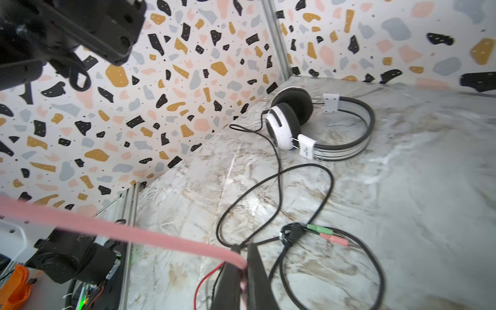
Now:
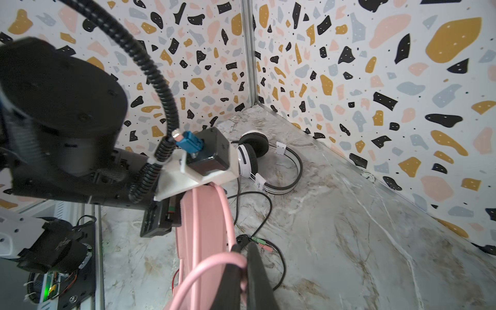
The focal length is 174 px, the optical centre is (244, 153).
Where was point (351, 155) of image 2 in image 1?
[465, 77]
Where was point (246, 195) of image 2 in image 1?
[290, 172]
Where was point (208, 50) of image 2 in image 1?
[222, 27]
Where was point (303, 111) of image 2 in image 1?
[355, 51]
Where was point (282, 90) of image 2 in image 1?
[319, 39]
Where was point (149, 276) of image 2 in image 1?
[173, 289]
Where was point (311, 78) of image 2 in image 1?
out of view
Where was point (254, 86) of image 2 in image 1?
[284, 58]
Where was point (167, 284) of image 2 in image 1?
[191, 300]
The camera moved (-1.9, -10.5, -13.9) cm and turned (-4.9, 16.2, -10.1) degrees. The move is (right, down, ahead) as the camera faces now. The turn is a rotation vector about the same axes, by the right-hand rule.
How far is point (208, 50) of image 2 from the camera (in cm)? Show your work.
Match in image 1: (222, 27)
Lens distortion: small, but non-square pixels can throw off triangulation
Estimated depth ≈ 66.4 cm
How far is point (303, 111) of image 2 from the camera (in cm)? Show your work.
Match in image 1: (355, 51)
Lens distortion: small, but non-square pixels can throw off triangulation
Estimated depth ≈ 65.7 cm
